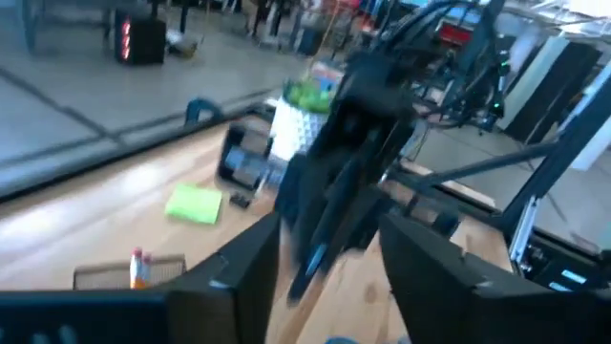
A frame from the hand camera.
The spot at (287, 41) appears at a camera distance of 615.9 centimetres.
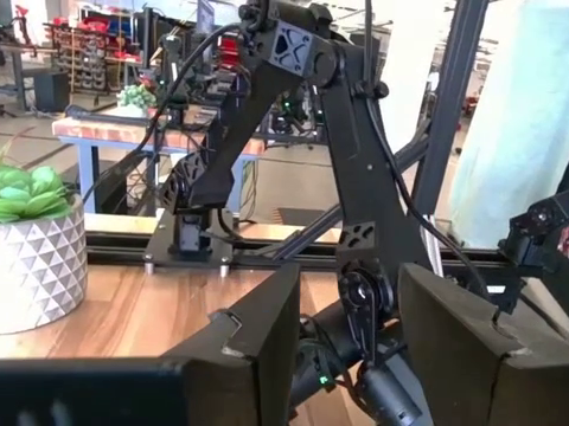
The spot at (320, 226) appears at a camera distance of 60.4 centimetres.
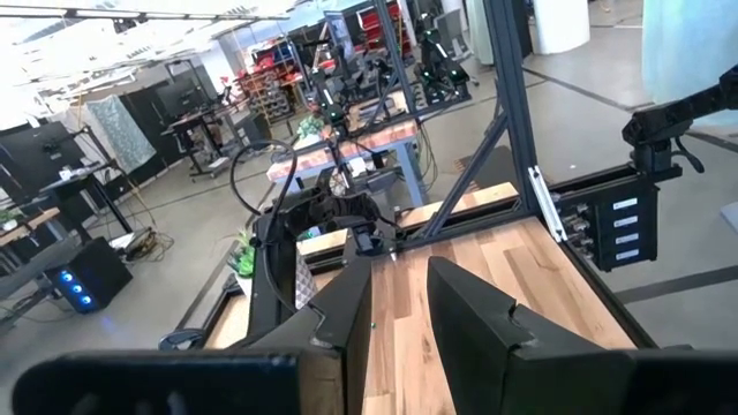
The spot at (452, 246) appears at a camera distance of 79.1 centimetres.
